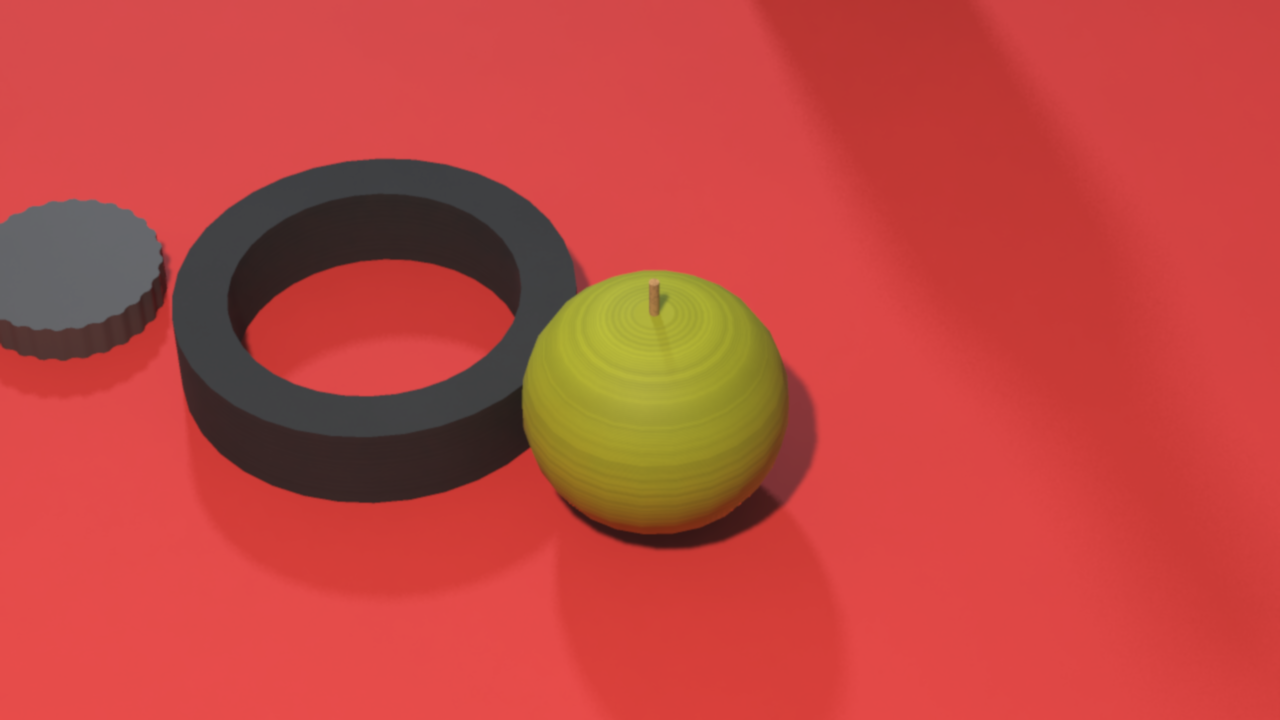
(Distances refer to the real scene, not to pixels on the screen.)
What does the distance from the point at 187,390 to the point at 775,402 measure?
0.158 meters

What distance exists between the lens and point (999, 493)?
0.836m

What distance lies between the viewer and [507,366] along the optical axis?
837mm

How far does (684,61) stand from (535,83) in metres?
0.044

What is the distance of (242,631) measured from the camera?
2.647ft

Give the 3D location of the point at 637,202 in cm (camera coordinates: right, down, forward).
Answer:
(-0.1, -4.3, 91.6)

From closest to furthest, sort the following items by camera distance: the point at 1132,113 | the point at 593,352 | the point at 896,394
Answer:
the point at 593,352
the point at 896,394
the point at 1132,113

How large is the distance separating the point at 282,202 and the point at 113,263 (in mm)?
48

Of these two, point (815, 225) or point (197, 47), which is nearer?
point (815, 225)

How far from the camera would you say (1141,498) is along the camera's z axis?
2.737 feet

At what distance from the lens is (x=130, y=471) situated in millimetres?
845

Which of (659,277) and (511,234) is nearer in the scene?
(659,277)

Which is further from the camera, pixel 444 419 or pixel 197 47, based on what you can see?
pixel 197 47

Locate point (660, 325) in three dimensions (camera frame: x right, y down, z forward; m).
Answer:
(0.005, -0.008, 0.794)

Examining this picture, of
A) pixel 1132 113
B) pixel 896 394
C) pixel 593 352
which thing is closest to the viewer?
pixel 593 352

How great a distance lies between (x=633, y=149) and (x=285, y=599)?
0.187 meters

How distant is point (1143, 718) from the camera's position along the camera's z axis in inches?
30.86

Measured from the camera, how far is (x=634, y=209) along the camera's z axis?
91.4 centimetres

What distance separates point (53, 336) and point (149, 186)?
0.071 meters

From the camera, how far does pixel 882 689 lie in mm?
791

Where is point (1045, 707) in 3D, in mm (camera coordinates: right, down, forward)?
(96, 82, 787)

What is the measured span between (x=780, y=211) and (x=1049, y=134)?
0.083 meters

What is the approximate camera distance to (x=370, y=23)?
3.193 feet
